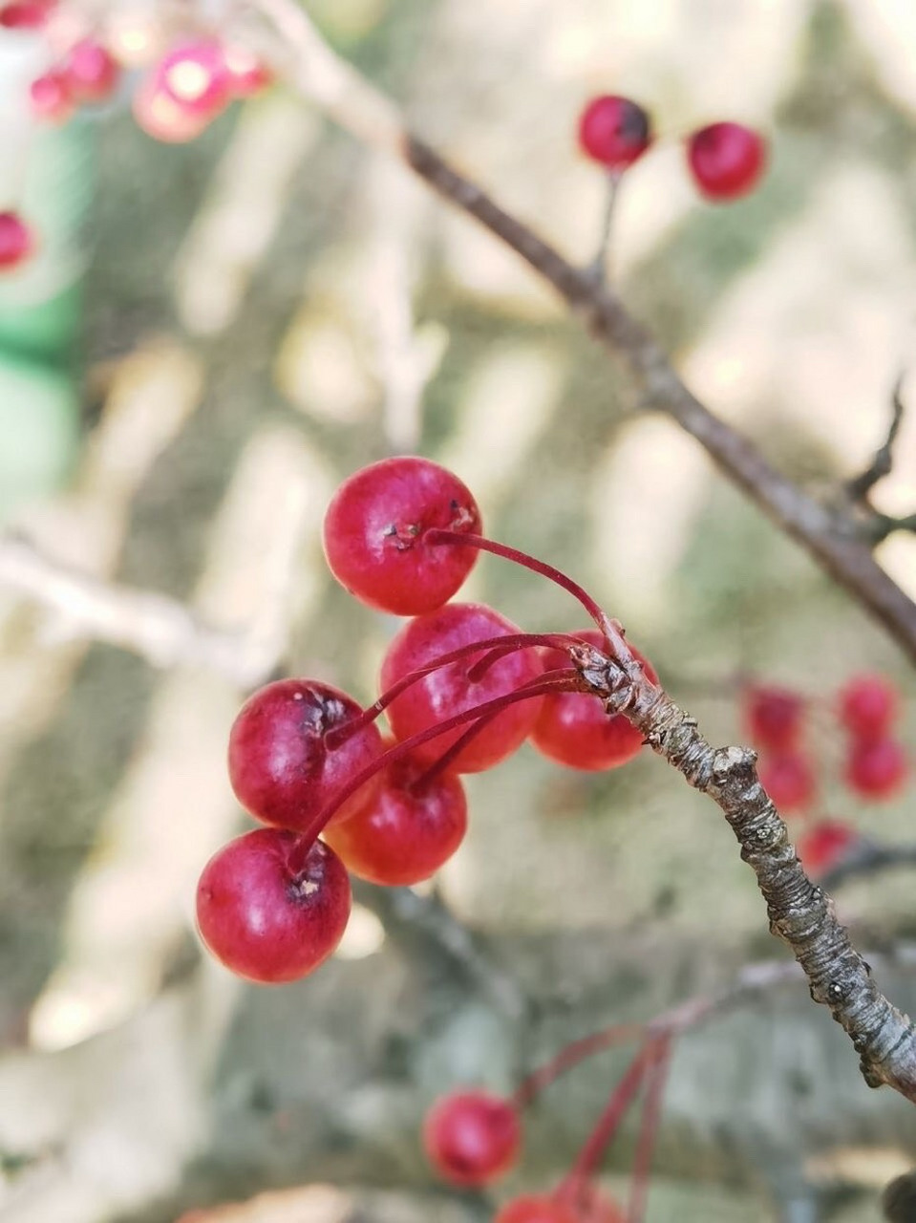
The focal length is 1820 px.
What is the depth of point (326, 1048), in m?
0.21
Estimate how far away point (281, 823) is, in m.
0.12
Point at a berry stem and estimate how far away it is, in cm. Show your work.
Location: (404, 750)
Edge pixels: (288, 860), (539, 676)
Apparent size = sqrt((539 - 288)^2 + (860 - 676)^2) = 311 px
True size: about 2.0 cm
Depth = focal length * true size / apparent size = 1820 * 2.0 / 311 = 11.7 cm
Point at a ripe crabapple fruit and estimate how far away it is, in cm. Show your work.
Location: (271, 905)
Edge pixels: (197, 924), (349, 887)
Apparent size = sqrt((349 - 197)^2 + (924 - 887)^2) = 156 px
True size: about 1.0 cm
Depth = focal length * true size / apparent size = 1820 * 1.0 / 156 = 11.7 cm
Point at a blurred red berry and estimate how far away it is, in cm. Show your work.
Location: (472, 1136)
Edge pixels: (423, 1145), (520, 1129)
Apparent size = sqrt((520 - 423)^2 + (1145 - 1129)^2) = 98 px
True size: about 1.0 cm
Depth = focal length * true size / apparent size = 1820 * 1.0 / 98 = 18.6 cm
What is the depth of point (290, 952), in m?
0.12
